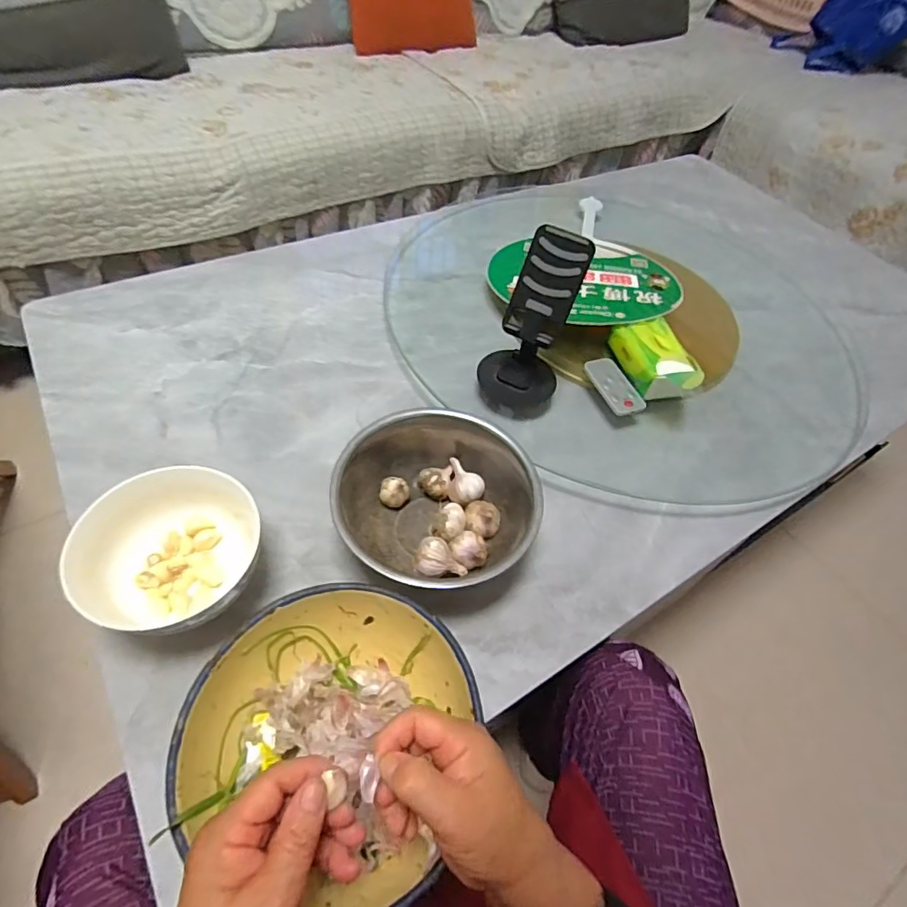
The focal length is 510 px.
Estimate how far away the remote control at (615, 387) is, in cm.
61.3
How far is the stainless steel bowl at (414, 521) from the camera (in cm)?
48.4
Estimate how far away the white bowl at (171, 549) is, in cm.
42.8
